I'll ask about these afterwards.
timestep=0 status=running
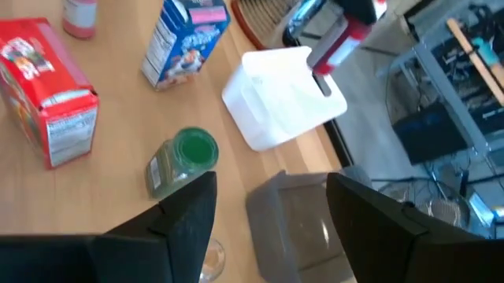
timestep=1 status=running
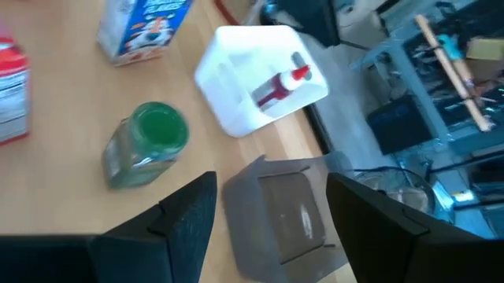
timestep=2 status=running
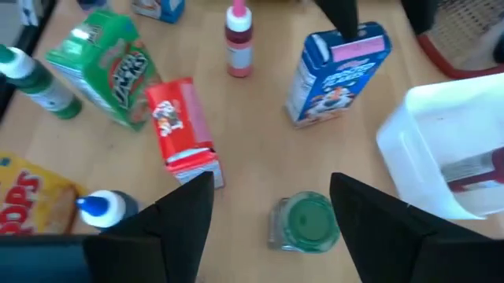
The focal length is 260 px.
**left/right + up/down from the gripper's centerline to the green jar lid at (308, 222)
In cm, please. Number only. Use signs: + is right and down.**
[3, 7]

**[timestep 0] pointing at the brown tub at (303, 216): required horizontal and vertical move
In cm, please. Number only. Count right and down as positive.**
[7, 20]

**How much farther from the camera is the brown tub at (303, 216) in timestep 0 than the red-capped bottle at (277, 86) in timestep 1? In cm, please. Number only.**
5

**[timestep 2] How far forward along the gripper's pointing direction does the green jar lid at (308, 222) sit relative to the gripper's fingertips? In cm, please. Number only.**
6

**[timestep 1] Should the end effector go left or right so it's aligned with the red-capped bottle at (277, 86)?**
right

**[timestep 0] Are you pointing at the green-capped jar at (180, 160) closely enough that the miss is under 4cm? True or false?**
false

